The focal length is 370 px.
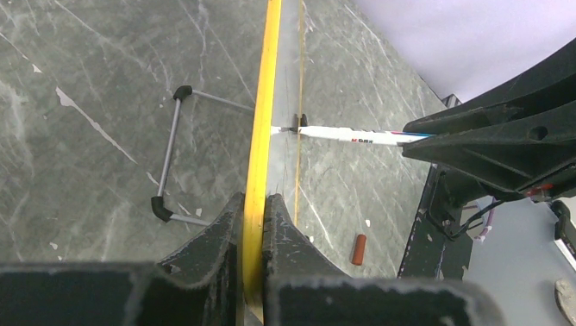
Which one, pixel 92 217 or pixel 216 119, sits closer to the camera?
pixel 92 217

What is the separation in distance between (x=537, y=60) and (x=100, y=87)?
2.593 feet

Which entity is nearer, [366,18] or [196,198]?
[196,198]

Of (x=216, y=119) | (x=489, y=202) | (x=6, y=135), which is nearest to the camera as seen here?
(x=6, y=135)

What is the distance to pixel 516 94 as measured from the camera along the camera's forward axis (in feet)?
0.75

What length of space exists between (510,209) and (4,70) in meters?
0.87

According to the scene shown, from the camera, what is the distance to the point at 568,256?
84.4cm

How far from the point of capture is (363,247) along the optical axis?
480 millimetres

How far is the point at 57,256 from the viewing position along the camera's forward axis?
11.12 inches

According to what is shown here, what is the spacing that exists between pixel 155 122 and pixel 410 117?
0.48 meters

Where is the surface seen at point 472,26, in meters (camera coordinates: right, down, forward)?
(0.370, -0.275, 0.754)

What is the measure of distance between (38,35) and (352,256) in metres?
0.42

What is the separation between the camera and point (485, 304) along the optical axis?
33mm

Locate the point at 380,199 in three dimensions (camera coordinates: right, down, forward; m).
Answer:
(0.134, 0.053, 0.549)

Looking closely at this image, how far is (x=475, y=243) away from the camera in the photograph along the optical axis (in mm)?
649

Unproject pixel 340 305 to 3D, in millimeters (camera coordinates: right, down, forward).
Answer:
(4, 12, 31)

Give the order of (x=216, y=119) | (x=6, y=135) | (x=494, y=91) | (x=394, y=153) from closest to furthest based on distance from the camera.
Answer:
(x=494, y=91), (x=6, y=135), (x=216, y=119), (x=394, y=153)

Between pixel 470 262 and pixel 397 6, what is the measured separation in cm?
52.8

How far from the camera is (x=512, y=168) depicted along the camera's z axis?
0.794ft

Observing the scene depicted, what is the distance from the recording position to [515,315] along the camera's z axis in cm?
63.1

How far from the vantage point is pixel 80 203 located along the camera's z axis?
307 millimetres

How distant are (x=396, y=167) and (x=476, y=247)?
0.20 meters
